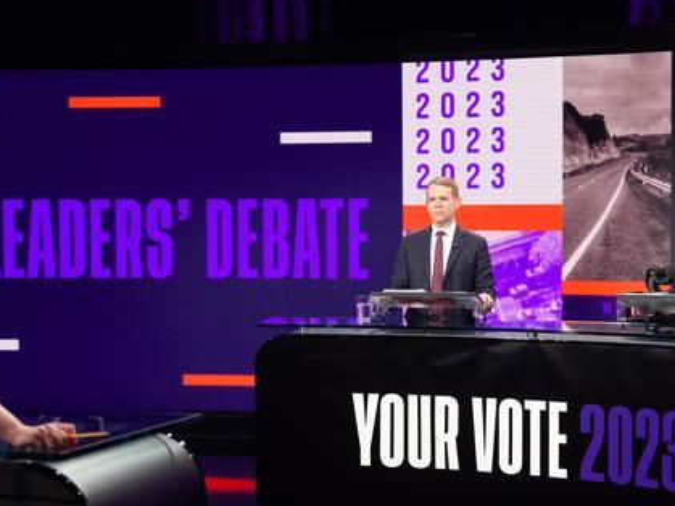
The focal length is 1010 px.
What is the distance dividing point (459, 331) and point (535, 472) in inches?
24.1

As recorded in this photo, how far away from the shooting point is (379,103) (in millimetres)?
6281

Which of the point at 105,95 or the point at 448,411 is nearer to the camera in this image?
the point at 448,411

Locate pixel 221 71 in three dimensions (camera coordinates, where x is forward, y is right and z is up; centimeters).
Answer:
(647, -74, 115)

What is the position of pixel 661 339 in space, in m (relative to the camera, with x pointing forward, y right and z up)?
(3.62, 1.16, -0.31)

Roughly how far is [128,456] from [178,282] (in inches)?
163

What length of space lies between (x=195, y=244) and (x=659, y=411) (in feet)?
11.9

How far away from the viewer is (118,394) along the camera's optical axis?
6549 millimetres

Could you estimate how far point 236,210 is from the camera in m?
6.46

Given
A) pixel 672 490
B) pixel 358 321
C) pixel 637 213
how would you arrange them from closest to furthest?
pixel 672 490 < pixel 358 321 < pixel 637 213

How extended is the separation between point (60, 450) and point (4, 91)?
15.9 feet

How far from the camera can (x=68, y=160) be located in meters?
6.54

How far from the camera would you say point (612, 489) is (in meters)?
3.63

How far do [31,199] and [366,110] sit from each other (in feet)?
7.31

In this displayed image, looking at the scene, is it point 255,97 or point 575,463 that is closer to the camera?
point 575,463

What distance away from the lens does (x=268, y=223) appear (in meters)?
6.44

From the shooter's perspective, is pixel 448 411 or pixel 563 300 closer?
pixel 448 411

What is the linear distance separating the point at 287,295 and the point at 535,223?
1.61 metres

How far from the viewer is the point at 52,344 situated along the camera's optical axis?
21.6 ft

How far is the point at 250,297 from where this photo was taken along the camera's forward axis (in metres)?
6.45

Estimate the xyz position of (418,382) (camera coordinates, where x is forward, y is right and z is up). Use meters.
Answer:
(3.96, 0.32, -0.51)

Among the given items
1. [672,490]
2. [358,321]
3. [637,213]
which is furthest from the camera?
[637,213]

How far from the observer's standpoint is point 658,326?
3.80m
